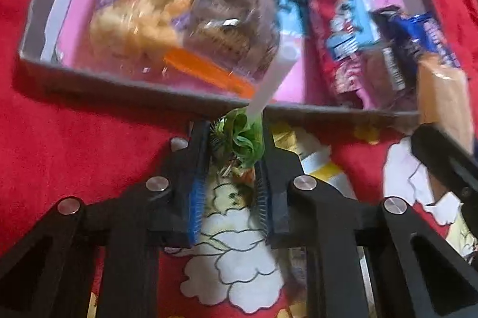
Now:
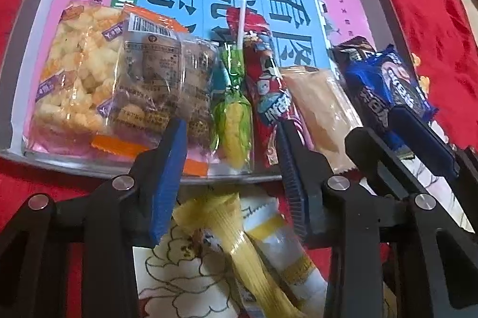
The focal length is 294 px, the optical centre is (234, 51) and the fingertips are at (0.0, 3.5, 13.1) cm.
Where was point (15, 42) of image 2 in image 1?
out of view
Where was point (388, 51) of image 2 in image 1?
[426, 16]
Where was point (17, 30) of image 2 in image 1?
out of view
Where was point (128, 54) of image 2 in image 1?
out of view
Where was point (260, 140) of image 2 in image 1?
[325, 73]
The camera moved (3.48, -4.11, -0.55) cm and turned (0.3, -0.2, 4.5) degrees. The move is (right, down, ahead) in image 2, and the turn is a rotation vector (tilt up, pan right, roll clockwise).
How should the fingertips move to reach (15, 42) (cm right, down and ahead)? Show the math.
Match in image 1: out of view, so can't triangulate
Estimated depth ≈ 13.9 cm
Right of the camera ≈ -13.1 cm
Down from the camera ≈ -0.5 cm
Offset = (right, down, depth) - fingertips = (-13.1, -0.5, 13.9) - (0.0, 3.5, 13.1) = (-13.1, -4.0, 0.8) cm
Between the fingers? no
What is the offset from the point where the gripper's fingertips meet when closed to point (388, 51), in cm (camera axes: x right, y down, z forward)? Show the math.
Match in image 1: (426, 16)
Lens distortion: too large to triangulate
Estimated depth ≈ 20.6 cm
Right of the camera ≈ 11.9 cm
Down from the camera ≈ 0.0 cm
Offset = (right, down, depth) - fingertips = (11.9, 0.0, 20.6) - (0.0, 3.5, 13.1) = (11.9, -3.5, 7.5) cm
Between the fingers? no
